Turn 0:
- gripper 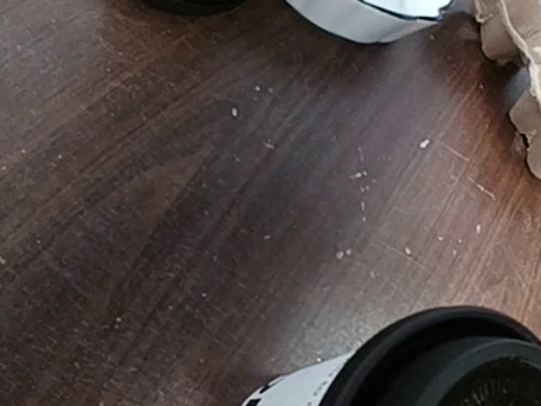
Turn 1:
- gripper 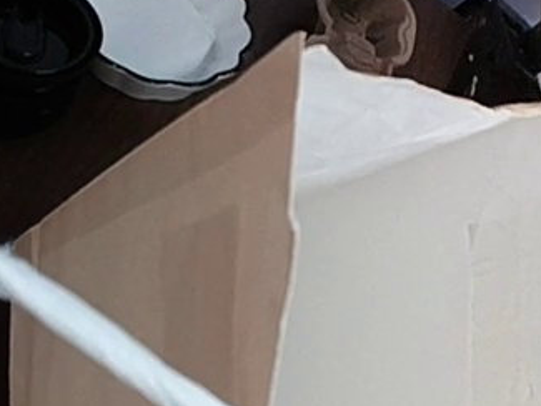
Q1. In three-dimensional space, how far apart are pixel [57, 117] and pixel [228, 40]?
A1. 15.1 cm

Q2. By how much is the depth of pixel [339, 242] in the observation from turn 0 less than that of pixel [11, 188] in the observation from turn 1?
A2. 10.2 cm

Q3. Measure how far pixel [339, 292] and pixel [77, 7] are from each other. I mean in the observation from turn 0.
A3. 20.4 cm

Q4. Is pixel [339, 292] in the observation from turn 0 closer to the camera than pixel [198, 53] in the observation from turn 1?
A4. yes

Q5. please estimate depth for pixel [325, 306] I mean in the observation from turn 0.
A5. 21.9 cm

